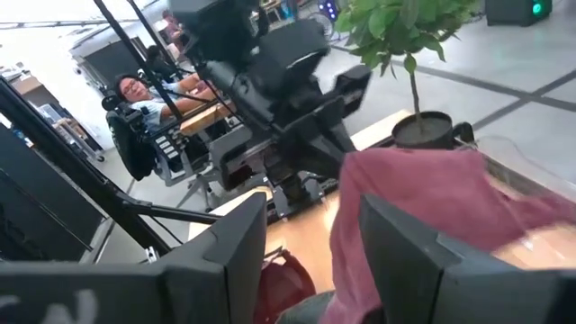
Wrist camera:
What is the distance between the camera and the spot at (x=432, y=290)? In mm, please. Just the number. 63
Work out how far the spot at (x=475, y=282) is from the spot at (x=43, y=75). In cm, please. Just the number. 552.0
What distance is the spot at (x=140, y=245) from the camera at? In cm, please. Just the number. 70.6
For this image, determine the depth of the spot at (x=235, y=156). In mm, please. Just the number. 249
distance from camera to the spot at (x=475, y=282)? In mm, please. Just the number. 50
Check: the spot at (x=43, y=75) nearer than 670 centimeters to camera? Yes.
